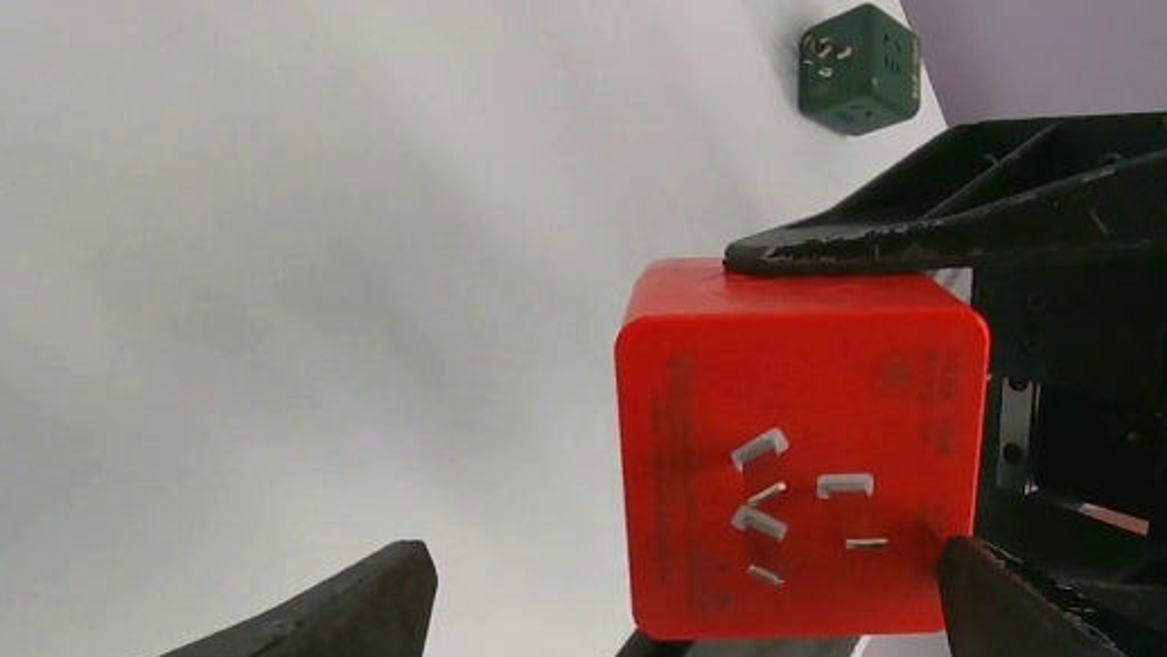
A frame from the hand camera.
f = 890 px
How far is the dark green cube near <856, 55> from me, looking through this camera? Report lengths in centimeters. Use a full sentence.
Relative to the camera, the dark green cube near <856, 55> sits at a depth of 53.6 centimeters.
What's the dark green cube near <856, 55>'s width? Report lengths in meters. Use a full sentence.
From the image, the width of the dark green cube near <856, 55> is estimated at 0.075 meters.
